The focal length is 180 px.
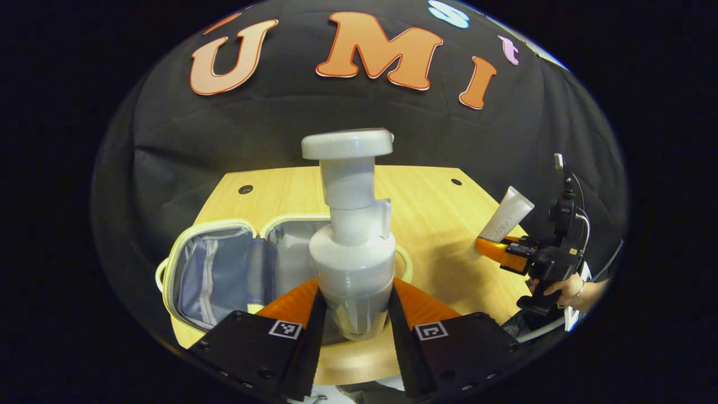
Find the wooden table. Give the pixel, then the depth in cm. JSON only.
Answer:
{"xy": [437, 213], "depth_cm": 54.9}

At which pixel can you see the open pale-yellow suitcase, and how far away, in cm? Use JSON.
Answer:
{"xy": [224, 269], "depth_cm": 27.5}

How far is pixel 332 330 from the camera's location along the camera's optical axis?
221mm

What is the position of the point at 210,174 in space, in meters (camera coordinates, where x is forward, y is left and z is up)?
(0.559, 0.625, 0.147)

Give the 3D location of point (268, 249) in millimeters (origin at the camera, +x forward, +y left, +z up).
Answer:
(326, 184, -104)

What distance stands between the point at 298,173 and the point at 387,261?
665 millimetres

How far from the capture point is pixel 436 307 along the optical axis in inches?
3.41

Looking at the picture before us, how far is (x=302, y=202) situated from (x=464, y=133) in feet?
2.51

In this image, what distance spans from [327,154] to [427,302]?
0.372ft

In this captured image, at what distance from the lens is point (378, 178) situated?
27.35 inches

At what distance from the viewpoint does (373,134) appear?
6.6 cm

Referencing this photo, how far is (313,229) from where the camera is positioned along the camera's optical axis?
41.6 cm

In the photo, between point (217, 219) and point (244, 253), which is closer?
point (244, 253)

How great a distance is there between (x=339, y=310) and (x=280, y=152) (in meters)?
0.64

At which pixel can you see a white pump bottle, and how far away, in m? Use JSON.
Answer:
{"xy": [351, 235], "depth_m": 0.087}

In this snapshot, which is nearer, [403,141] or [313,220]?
[313,220]

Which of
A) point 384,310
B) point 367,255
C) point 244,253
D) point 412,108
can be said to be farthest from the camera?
point 412,108

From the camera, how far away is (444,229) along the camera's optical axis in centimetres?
49.0

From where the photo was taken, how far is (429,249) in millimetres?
423

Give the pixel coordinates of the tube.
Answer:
[504, 216]

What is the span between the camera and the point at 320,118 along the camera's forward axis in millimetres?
507
